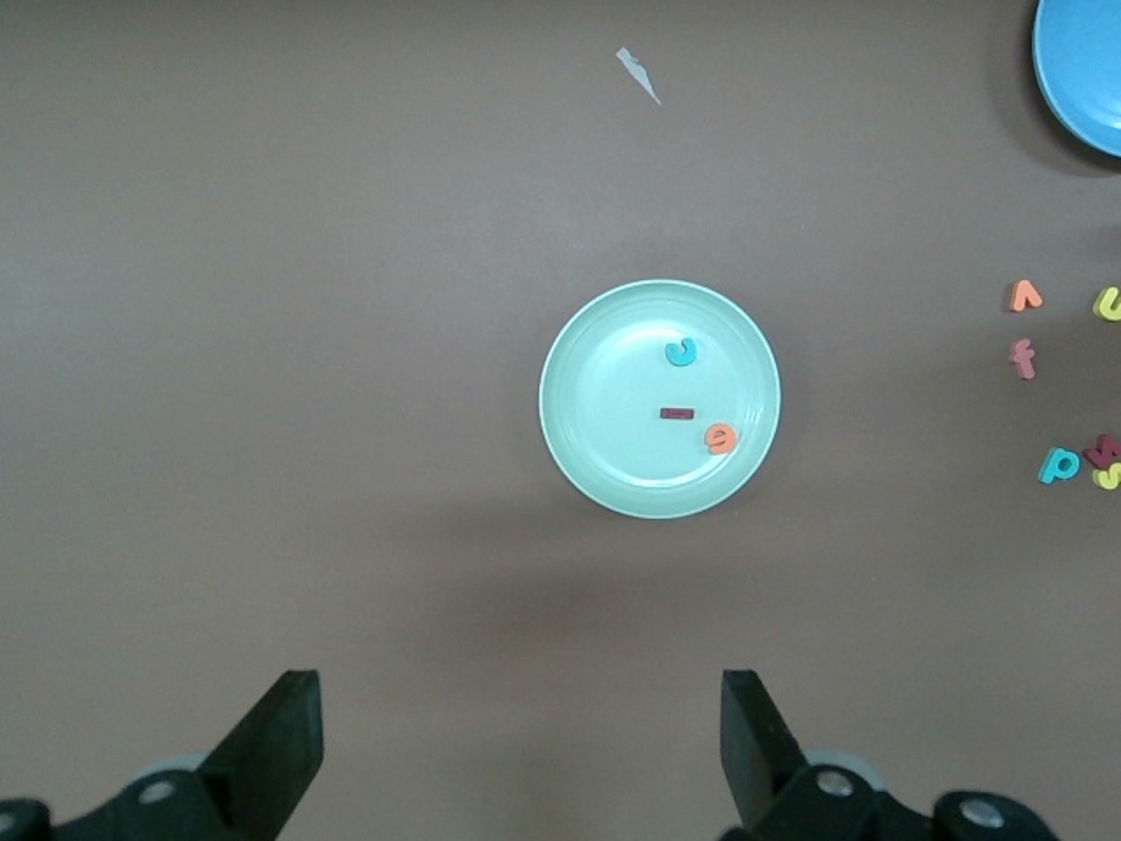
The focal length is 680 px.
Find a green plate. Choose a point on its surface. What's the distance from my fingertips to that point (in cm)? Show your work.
Where the fingertips would meet: pixel (523, 684), depth ≈ 16.4 cm
Green plate: pixel (620, 367), depth ≈ 57.3 cm
Ahead = object depth - fingertip depth = 57.3 - 16.4 = 40.9 cm
Right of the fingertips ≈ 5.7 cm
Down from the fingertips ≈ -11.4 cm
Total distance = √(ahead² + right² + down²) = √(40.9² + 5.7² + (-11.4)²) = 42.8 cm
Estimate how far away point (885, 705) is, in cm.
60.6
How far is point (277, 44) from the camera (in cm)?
55.8
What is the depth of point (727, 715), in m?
0.142
